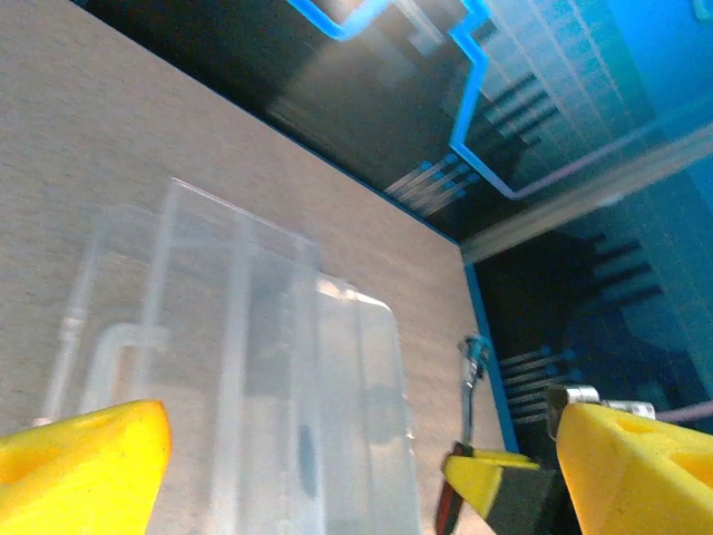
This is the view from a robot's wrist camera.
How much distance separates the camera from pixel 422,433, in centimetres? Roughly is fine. 57
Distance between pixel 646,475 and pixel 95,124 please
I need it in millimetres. 469
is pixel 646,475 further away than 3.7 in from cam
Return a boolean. false
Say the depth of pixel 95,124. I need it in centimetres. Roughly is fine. 40
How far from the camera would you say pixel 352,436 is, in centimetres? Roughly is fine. 48
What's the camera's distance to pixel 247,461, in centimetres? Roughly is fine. 38
